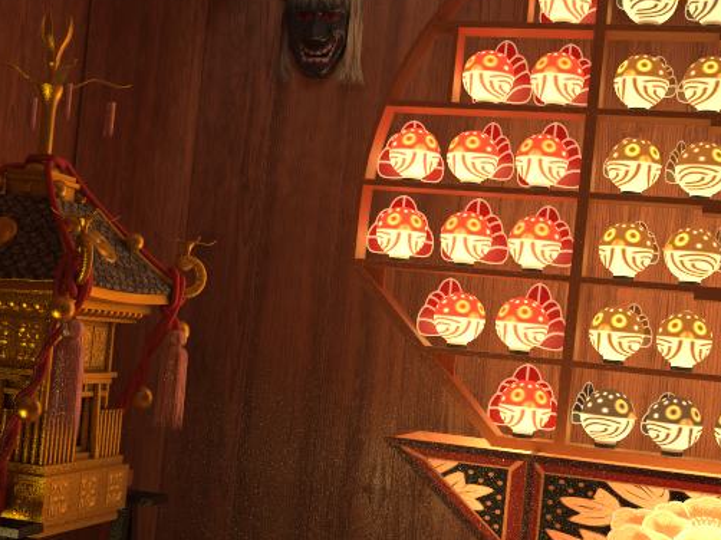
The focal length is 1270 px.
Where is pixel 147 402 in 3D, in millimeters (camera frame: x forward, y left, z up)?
(2952, 501, -312)

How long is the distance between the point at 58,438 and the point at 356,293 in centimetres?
183

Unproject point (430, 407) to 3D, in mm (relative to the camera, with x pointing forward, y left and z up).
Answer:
(4048, -221, -439)

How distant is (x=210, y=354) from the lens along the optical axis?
4.26 metres

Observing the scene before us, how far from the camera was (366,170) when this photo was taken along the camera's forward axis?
138 inches

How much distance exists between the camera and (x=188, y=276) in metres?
4.30

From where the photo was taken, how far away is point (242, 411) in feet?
13.8

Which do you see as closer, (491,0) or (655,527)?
(655,527)

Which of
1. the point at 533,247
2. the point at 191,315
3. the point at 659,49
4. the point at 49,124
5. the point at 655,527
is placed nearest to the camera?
the point at 49,124

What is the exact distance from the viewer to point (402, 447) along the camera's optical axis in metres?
3.29

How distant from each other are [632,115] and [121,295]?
1.44m

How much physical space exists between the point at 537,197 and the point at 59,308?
1474 mm

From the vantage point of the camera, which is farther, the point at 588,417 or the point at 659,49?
the point at 659,49

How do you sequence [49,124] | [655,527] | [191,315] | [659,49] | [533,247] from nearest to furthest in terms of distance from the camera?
[49,124], [655,527], [533,247], [659,49], [191,315]

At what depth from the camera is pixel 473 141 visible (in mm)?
3429

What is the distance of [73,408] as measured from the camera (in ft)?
7.99

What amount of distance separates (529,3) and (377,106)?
0.86 meters

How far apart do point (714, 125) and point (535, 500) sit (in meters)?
1.05

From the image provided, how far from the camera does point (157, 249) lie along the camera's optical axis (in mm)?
4107

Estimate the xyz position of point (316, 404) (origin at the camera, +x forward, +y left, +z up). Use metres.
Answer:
(4.15, 0.14, -0.44)

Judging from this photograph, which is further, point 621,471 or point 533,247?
point 533,247

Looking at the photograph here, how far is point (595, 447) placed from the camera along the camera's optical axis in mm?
3309

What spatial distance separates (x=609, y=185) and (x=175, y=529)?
182cm
